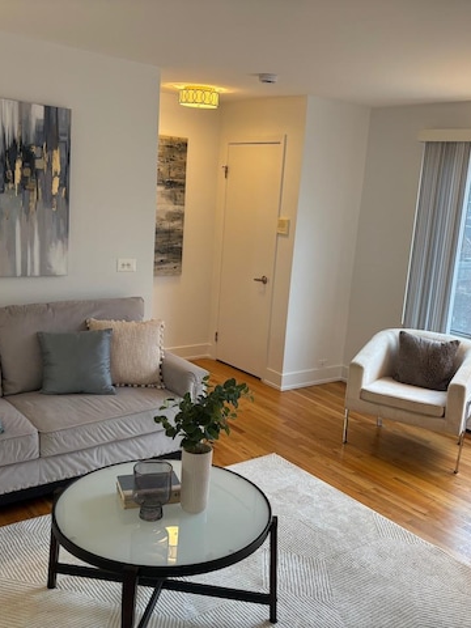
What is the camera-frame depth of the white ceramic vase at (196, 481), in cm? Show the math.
Edge pixels: (197, 452), (195, 514)
True size parallel to the image plane: about 23.7 cm
Size in the image = sqrt((197 - 195)^2 + (514 - 452)^2) = 62 px
Focal length: about 590 px
Depth = focal length * true size / size in the image = 590 * 23.7 / 62 = 225.5 cm
